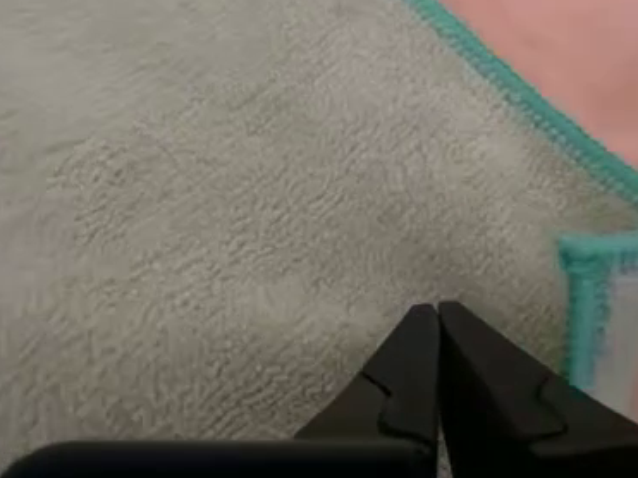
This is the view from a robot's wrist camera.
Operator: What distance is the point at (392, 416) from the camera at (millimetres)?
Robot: 63mm
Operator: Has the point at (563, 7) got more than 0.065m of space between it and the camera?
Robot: yes
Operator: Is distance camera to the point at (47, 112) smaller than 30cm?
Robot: yes
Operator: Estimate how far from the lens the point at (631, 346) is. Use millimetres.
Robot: 110mm
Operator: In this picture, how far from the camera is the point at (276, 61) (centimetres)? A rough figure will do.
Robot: 12cm
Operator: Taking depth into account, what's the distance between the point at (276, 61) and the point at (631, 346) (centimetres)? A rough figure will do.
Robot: 10cm
